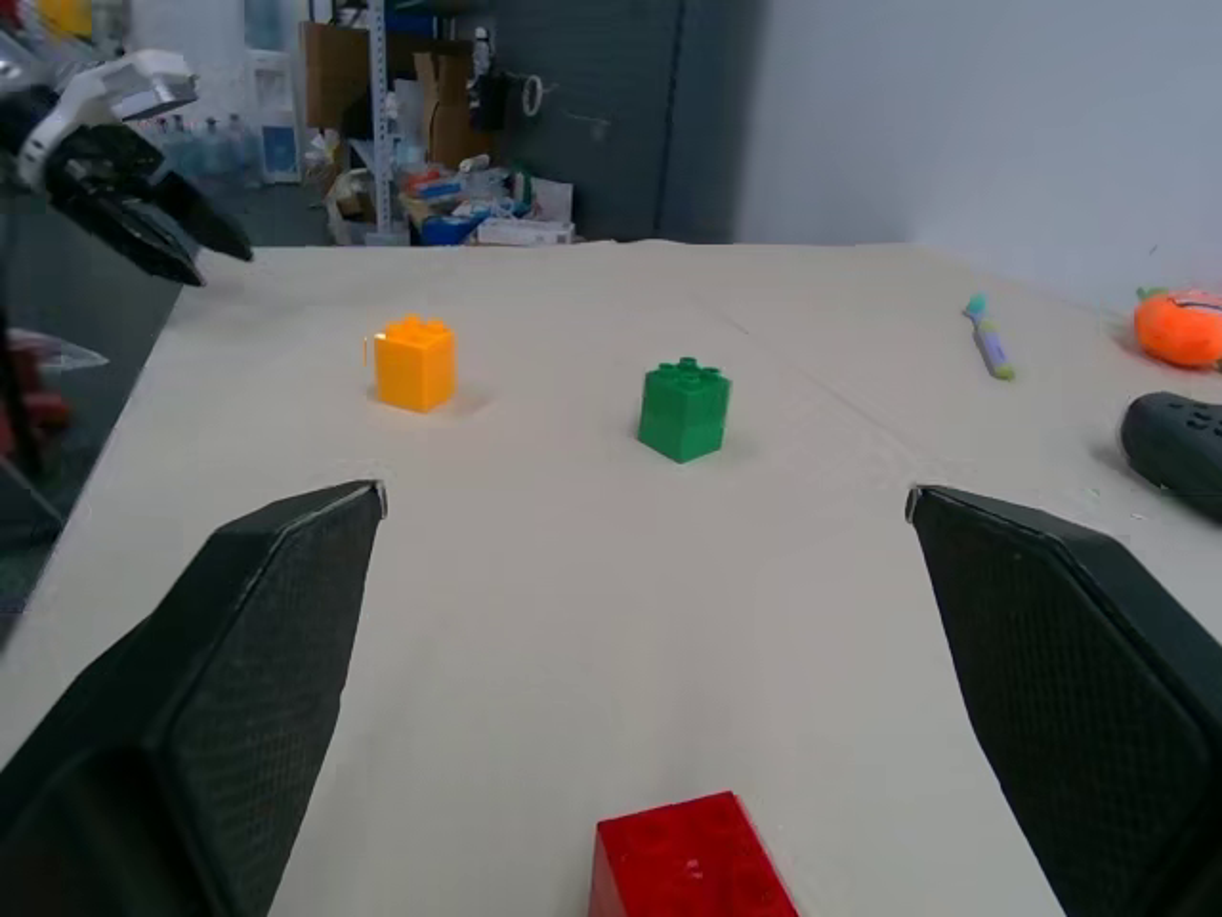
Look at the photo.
The yellow-orange cube @ (x=413, y=352) is offset from the red cube @ (x=690, y=858), in the camera's directions, by 4.4in to the left, 5.0in up and 9.7in forward.
Since the yellow-orange cube @ (x=413, y=352) won't move, the green cube @ (x=684, y=405) must go to the left in the image to meet it.
Vertical direction in the photo, the green cube @ (x=684, y=405) to the red cube @ (x=690, y=858): down.
toward the green cube @ (x=684, y=405), the camera-relative depth direction for the red cube @ (x=690, y=858): farther
